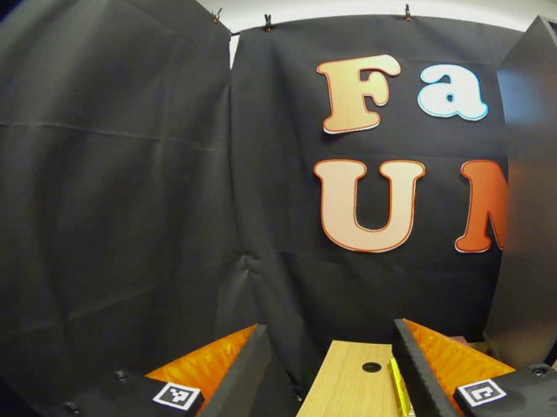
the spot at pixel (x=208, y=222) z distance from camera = 77.8 cm
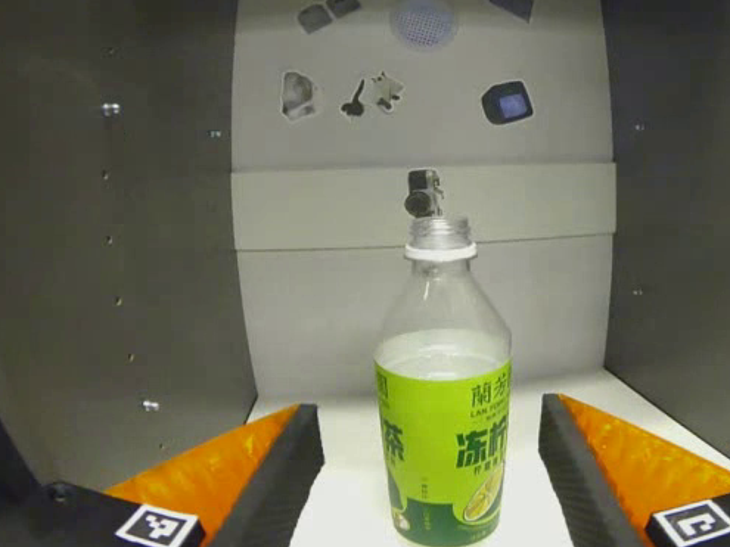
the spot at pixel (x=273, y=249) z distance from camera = 41.1 cm
